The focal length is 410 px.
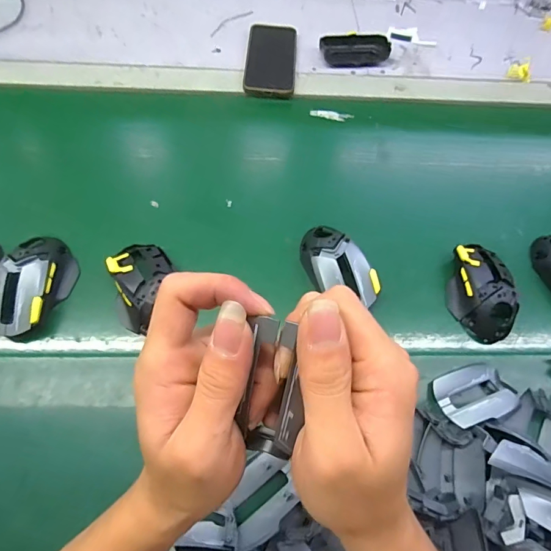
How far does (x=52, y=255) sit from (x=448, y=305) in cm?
44.7

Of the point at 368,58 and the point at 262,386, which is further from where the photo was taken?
the point at 368,58

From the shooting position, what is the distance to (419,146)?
1.907 feet

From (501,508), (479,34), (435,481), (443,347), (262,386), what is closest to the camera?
(262,386)

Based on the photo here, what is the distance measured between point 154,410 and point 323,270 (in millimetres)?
300

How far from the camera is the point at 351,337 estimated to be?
171 mm

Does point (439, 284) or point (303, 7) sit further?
point (303, 7)

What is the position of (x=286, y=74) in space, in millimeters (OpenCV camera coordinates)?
(16, -303, 618)

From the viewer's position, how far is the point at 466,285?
458 millimetres

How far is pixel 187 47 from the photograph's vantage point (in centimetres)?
64.7

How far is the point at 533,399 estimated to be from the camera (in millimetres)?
409

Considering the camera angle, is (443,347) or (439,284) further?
(439,284)

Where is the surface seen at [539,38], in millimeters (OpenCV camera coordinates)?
(456, -409, 707)

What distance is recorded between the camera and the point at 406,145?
587 millimetres

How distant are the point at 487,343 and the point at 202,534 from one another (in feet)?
1.15

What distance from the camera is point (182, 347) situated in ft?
0.60

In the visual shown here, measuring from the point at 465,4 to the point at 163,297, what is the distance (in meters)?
0.86

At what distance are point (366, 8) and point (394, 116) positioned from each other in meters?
0.27

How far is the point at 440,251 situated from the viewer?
51.3cm

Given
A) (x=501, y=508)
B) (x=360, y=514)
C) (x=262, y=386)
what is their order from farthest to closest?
(x=501, y=508)
(x=262, y=386)
(x=360, y=514)

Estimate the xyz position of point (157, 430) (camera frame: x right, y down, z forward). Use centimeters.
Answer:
(-5.1, 6.7, 17.5)

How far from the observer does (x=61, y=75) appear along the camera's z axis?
61.1 centimetres

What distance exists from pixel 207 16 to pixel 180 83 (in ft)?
0.58
